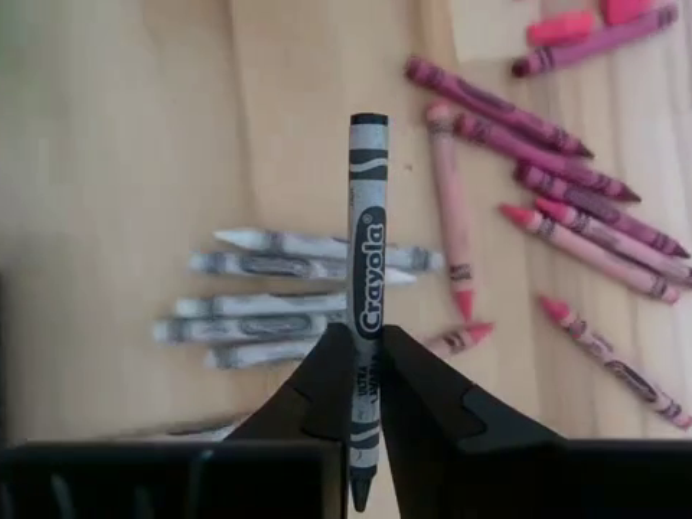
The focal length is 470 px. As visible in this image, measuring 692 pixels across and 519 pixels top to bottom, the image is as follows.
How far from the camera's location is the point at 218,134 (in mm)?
186

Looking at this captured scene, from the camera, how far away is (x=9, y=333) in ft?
0.563

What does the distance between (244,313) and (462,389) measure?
0.122 metres

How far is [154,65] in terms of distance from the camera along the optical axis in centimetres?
18.2

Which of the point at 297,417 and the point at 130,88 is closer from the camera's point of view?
the point at 297,417

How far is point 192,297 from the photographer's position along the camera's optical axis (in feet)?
0.601

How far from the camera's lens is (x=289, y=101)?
191 mm

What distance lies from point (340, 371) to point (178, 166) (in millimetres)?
135

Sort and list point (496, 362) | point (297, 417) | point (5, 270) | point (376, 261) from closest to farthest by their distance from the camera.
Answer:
point (297, 417)
point (376, 261)
point (5, 270)
point (496, 362)

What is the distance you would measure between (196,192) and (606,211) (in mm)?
174

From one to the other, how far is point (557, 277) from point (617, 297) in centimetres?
3.1

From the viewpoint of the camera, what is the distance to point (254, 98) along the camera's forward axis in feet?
0.619

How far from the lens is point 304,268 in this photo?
0.185 meters

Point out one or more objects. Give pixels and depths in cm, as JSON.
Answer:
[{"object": "silvery grey crayon", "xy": [366, 216], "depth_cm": 9.8}]

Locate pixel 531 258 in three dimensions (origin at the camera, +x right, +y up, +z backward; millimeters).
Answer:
(81, 0, -208)

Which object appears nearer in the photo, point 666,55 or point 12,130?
point 12,130

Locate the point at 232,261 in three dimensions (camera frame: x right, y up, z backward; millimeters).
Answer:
(-44, -1, -181)

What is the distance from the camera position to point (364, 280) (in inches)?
3.89
